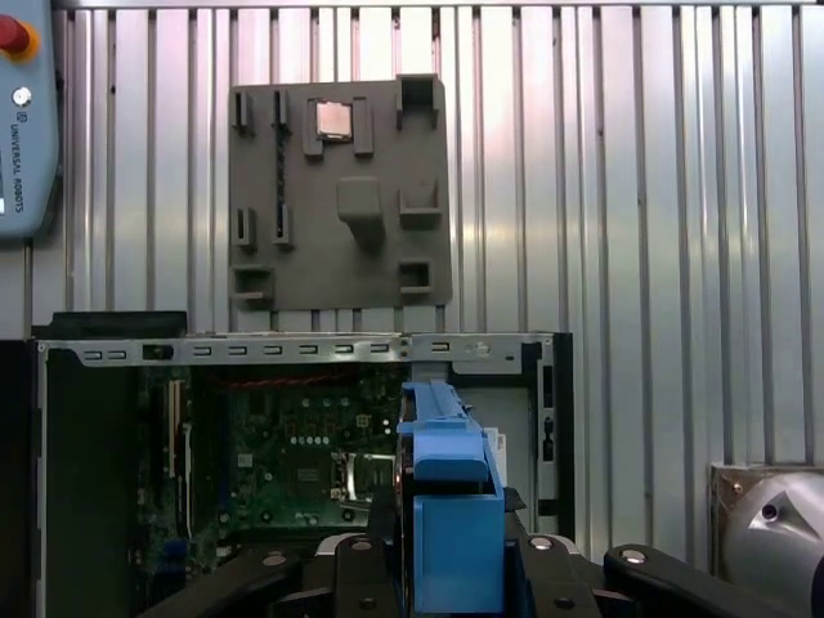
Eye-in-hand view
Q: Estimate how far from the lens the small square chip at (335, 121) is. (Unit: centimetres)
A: The small square chip at (335, 121) sits about 48.1 centimetres away.
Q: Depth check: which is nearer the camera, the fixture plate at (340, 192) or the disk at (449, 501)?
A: Going with the disk.
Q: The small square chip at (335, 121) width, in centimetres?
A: Around 3.3 centimetres, I'd say.
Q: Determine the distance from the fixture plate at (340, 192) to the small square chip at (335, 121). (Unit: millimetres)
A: roughly 167 millimetres
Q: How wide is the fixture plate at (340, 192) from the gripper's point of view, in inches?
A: roughly 8.3 inches
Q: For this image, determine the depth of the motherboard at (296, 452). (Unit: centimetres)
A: Maybe 46.8 centimetres.
